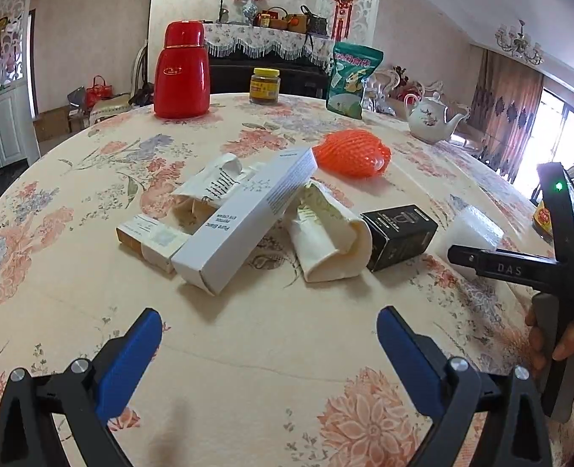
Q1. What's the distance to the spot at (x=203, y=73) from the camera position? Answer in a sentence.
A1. The depth is 48.9cm.

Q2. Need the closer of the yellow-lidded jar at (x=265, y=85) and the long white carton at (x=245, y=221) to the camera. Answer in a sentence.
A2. That would be the long white carton.

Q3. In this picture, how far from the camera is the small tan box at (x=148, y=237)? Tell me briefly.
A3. Close to 18.8cm.

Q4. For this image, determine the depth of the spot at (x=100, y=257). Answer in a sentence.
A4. The depth is 18.1cm.

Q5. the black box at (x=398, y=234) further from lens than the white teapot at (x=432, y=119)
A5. Nope.

